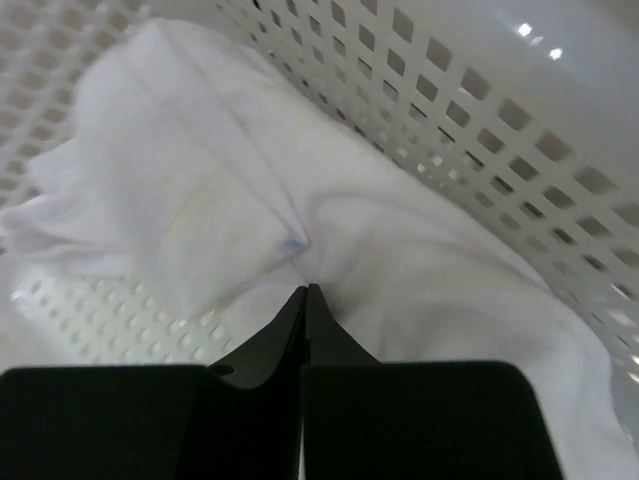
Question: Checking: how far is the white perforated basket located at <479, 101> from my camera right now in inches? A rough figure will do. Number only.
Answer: 4

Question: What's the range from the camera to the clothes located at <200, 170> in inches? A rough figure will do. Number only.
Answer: 7

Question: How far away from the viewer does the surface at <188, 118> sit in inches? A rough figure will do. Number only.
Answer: 7

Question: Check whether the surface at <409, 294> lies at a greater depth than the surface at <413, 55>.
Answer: yes

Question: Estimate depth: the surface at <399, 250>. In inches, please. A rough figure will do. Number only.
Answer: 6

